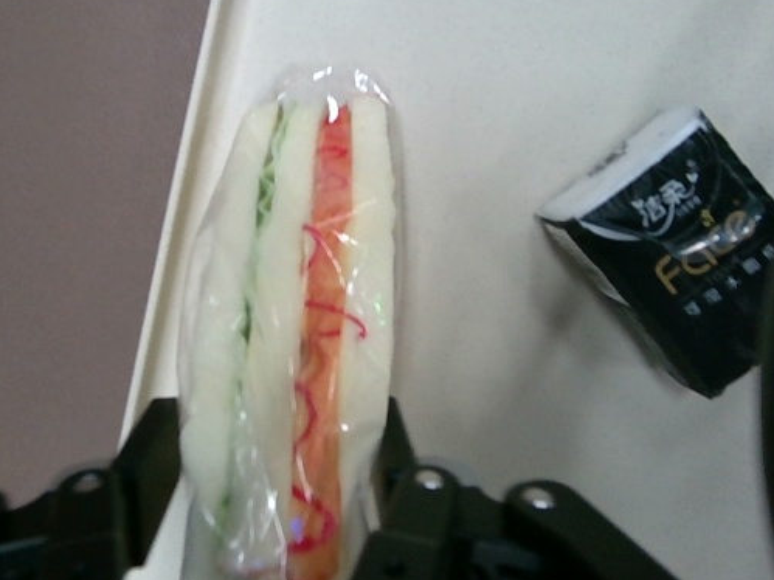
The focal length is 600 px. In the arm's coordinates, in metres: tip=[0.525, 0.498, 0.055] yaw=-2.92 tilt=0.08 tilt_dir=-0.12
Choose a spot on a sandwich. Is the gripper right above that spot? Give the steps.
Sandwich: pixel (298, 307)
Going straight down, the gripper lands at: (278, 421)
Offset right in the picture ≈ 0.007 m
Offset up in the picture ≈ 0.033 m
Picture right, in the arm's axes = (cos(yaw), sin(yaw)) = (cos(-2.92), sin(-2.92)) = (-0.976, -0.220)
Picture up, in the arm's axes = (-sin(yaw), cos(yaw)) = (0.220, -0.976)
Move = offset right × picture right + offset up × picture up = 0.007 × (-0.976, -0.220) + 0.033 × (0.220, -0.976) = (0.000, -0.034) m
New position = tip + move = (0.525, 0.498) + (0.000, -0.034) = (0.525, 0.464) m
Length of the move = √(0.000² + (-0.034)²) = 0.034 m
Lined up (within 0.02 m)? 0.034 ≥ 0.02, so no
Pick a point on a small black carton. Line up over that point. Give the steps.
Small black carton: pixel (670, 248)
Going straight down, the gripper lands at: (278, 421)
Offset right in the picture ≈ 0.110 m
Offset up in the picture ≈ 0.041 m
Picture right, in the arm's axes = (cos(yaw), sin(yaw)) = (cos(-2.92), sin(-2.92)) = (-0.976, -0.220)
Picture up, in the arm's axes = (-sin(yaw), cos(yaw)) = (0.220, -0.976)
Move = offset right × picture right + offset up × picture up = 0.110 × (-0.976, -0.220) + 0.041 × (0.220, -0.976) = (-0.098, -0.064) m
New position = tip + move = (0.525, 0.498) + (-0.098, -0.064) = (0.427, 0.434) m
Length of the move = √((-0.098)² + (-0.064)²) = 0.117 m
Lined up before moving (within 0.02 m)? 0.117 ≥ 0.02, so no
